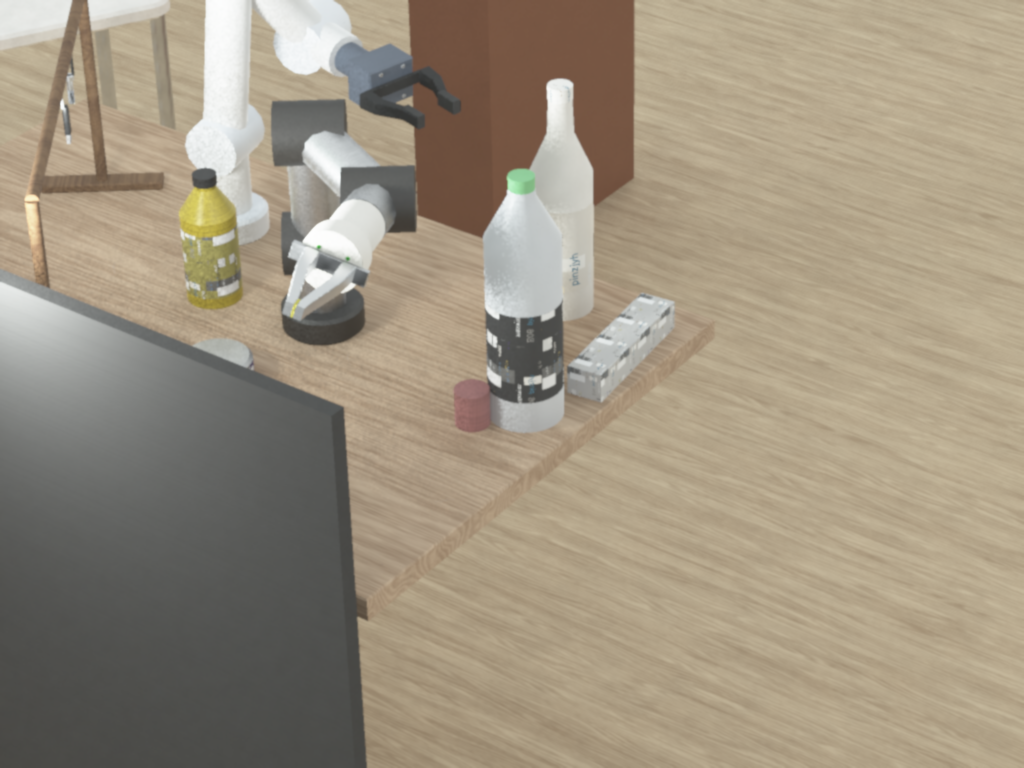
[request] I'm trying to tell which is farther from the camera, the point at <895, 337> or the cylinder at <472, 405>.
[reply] point at <895, 337>
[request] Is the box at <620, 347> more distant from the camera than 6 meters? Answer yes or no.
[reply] no
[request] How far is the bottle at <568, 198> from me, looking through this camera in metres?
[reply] 3.29
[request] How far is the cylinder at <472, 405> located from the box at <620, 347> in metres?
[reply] 0.21
